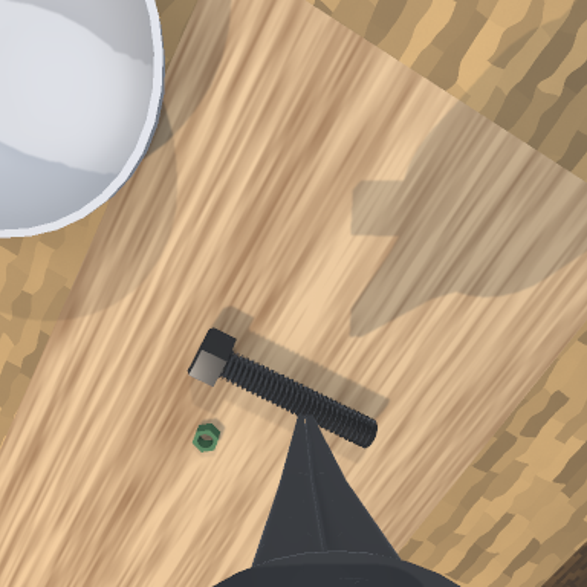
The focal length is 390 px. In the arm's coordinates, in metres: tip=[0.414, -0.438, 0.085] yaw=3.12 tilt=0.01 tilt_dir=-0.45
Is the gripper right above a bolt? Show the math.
Bolt: at (278, 389)
Where the gripper would land: (300, 372)
Offset right in the image ~ -0.011 m
Offset up in the image ~ 0.000 m
Image right, in the arm's axes = (cos(yaw), sin(yaw)) = (cos(3.12), sin(3.12)) = (-1.000, 0.022)
Image up, in the arm's axes = (-sin(yaw), cos(yaw)) = (-0.022, -1.000)
Move = offset right * image right + offset up * image up = -0.011 * (-1.000, 0.022) + 0.000 * (-0.022, -1.000) = (0.011, 0.000) m
New position = tip + move = (0.414, -0.438) + (0.011, 0.000) = (0.425, -0.438) m
Length of the move = sqrt(0.011**2 + 0.000**2) = 0.011 m
Lined up (within 0.02 m)? 0.011 < 0.02, so yes
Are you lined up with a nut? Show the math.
Nut: at (202, 442)
Where the gripper would land: (300, 372)
Offset right in the image ~ -0.054 m
Offset up in the image ~ -0.041 m
Image right, in the arm's axes = (cos(yaw), sin(yaw)) = (cos(3.12), sin(3.12)) = (-1.000, 0.022)
Image up, in the arm's axes = (-sin(yaw), cos(yaw)) = (-0.022, -1.000)
Move = offset right * image right + offset up * image up = -0.054 * (-1.000, 0.022) + (-0.041) * (-0.022, -1.000) = (0.055, 0.040) m
New position = tip + move = (0.414, -0.438) + (0.055, 0.040) = (0.469, -0.398) m
Length of the move = sqrt(0.055**2 + 0.040**2) = 0.068 m
Lined up (within 0.02 m)? 0.068 >= 0.02, so no
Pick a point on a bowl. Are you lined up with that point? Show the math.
Bowl: at (19, 107)
Where the gripper would land: (300, 372)
Offset right in the image ~ -0.127 m
Offset up in the image ~ 0.129 m
Image right, in the arm's axes = (cos(yaw), sin(yaw)) = (cos(3.12), sin(3.12)) = (-1.000, 0.022)
Image up, in the arm's axes = (-sin(yaw), cos(yaw)) = (-0.022, -1.000)
Move = offset right * image right + offset up * image up = -0.127 * (-1.000, 0.022) + 0.129 * (-0.022, -1.000) = (0.124, -0.132) m
New position = tip + move = (0.414, -0.438) + (0.124, -0.132) = (0.538, -0.570) m
Length of the move = sqrt(0.124**2 + (-0.132)**2) = 0.181 m
Lined up (within 0.02 m)? 0.181 >= 0.02, so no
